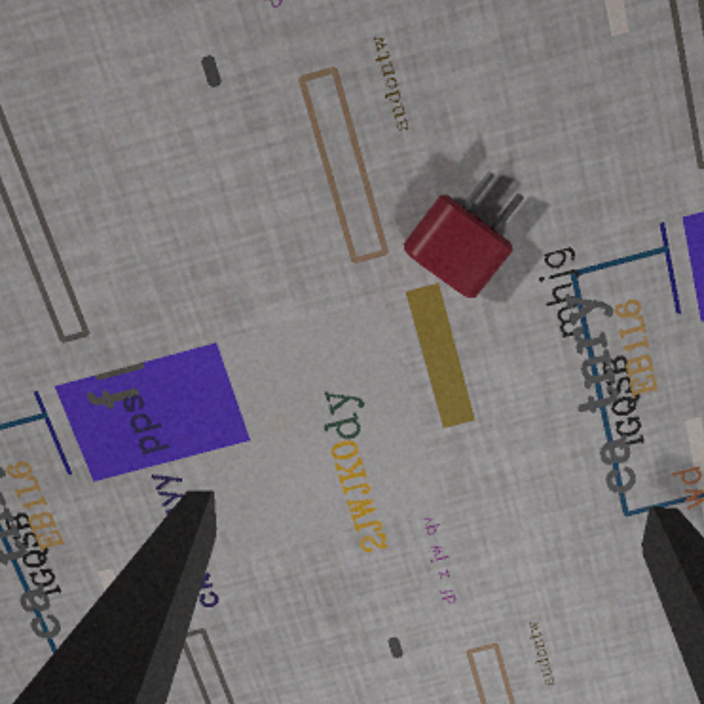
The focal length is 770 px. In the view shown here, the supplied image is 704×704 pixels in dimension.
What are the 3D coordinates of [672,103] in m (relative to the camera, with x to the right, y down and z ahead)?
(0.110, -0.085, 0.253)

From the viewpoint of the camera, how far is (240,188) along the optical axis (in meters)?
0.267

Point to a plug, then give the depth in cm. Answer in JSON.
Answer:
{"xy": [462, 241], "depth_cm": 25.5}

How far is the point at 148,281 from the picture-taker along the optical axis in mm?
279

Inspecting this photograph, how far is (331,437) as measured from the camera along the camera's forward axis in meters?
0.298

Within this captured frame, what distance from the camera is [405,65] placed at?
0.825 feet

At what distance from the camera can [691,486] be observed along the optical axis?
0.989 feet

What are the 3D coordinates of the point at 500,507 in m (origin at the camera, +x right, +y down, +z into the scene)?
(0.058, 0.061, 0.306)

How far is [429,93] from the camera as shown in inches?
10.02

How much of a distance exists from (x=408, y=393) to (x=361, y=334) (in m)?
0.029

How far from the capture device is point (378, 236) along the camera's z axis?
0.271 metres

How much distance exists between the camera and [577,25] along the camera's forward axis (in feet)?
0.806

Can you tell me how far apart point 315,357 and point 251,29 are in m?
0.117
